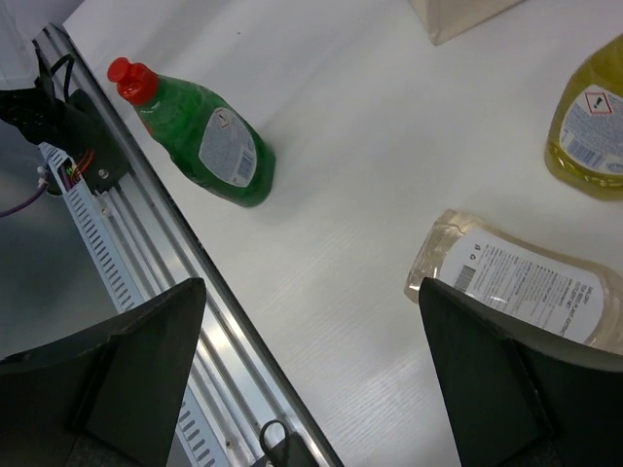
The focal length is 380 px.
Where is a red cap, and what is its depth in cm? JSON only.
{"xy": [137, 82], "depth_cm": 27.9}
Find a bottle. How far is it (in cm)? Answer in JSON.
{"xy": [210, 143], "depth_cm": 34.6}
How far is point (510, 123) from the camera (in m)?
0.370
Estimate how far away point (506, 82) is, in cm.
38.1
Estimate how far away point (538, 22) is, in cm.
38.4
